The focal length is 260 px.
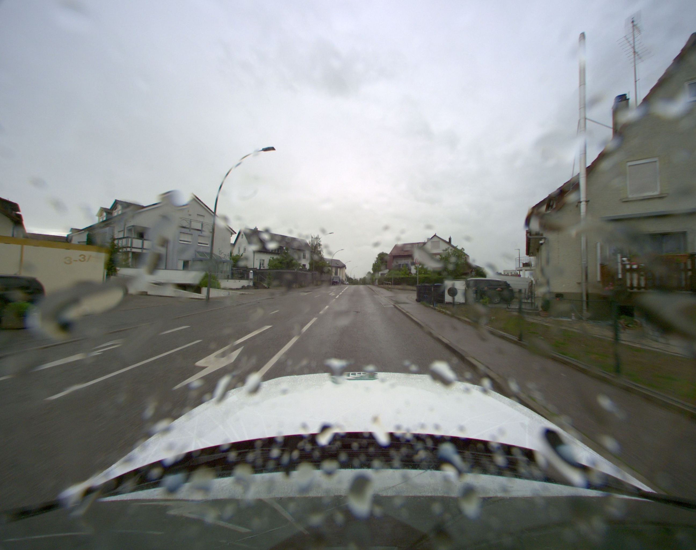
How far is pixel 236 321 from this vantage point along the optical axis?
9468 mm

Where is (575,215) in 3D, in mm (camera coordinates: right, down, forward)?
(8975, -2291, 10483)

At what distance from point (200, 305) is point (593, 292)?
59.4ft

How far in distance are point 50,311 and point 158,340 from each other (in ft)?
19.4

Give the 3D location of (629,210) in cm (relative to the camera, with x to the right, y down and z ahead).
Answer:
(1025, -230, 965)

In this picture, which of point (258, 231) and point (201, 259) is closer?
point (201, 259)

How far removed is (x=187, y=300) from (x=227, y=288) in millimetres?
8893

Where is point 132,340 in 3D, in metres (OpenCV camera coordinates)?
(-5.67, 1.69, 6.70)

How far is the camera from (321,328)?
26.0 feet

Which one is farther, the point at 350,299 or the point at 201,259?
the point at 201,259

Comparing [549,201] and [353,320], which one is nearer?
[353,320]

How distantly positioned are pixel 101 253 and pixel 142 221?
13312 mm

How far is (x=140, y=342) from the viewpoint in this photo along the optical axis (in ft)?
20.9

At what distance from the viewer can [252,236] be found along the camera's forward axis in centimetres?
5137

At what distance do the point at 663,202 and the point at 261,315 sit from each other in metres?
15.3

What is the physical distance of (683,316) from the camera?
729 cm

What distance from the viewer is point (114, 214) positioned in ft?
96.6

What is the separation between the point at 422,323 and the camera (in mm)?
7914

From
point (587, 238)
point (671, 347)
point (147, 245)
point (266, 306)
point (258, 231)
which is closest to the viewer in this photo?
point (671, 347)

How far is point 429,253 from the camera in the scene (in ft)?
184

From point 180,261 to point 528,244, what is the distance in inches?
1225

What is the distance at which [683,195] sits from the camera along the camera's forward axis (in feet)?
29.3

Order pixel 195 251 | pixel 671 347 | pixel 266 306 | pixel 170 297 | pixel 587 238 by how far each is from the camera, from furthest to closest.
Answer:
pixel 195 251
pixel 170 297
pixel 266 306
pixel 587 238
pixel 671 347
